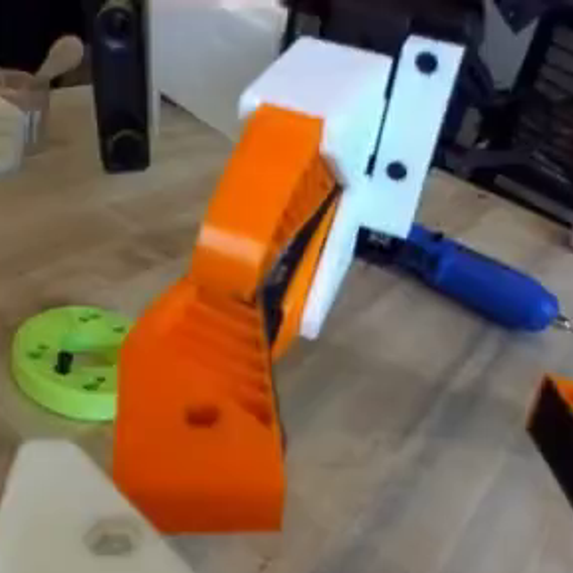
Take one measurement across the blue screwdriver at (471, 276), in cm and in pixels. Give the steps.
True size ≈ 4.4 cm
Edges: (459, 303), (481, 256)
Apparent size = sqrt((481 - 459)^2 + (303 - 256)^2) = 52 px
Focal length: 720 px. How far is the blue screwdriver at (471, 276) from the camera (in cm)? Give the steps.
Distance from the camera = focal length * true size / apparent size = 720 * 4.4 / 52 = 60.9 cm
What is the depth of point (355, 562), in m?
0.377
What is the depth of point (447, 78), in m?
0.243
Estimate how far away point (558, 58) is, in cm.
164.8
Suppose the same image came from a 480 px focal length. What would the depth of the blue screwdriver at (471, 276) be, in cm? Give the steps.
Distance from the camera = focal length * true size / apparent size = 480 * 4.4 / 52 = 40.6 cm
